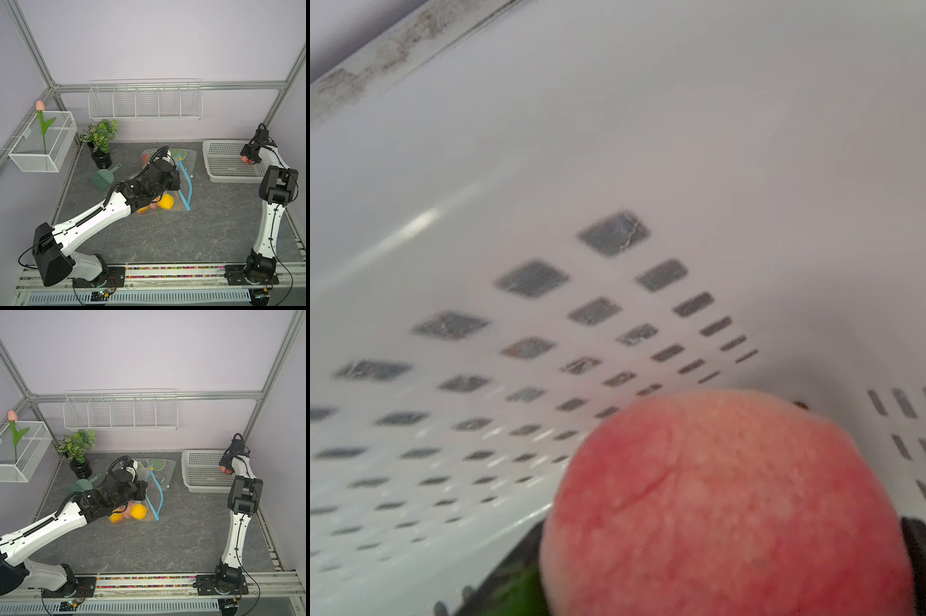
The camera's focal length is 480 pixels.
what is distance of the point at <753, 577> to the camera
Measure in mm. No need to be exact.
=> About 65 mm.
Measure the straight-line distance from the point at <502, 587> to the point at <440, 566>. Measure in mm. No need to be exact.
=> About 84 mm.
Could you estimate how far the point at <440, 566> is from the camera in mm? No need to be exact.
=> About 154 mm.
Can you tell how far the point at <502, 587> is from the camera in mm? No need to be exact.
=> About 82 mm.
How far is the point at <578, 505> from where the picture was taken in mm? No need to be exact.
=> About 77 mm.
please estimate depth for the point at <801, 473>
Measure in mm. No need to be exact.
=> About 71 mm.
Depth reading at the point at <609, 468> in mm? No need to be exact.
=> About 78 mm.
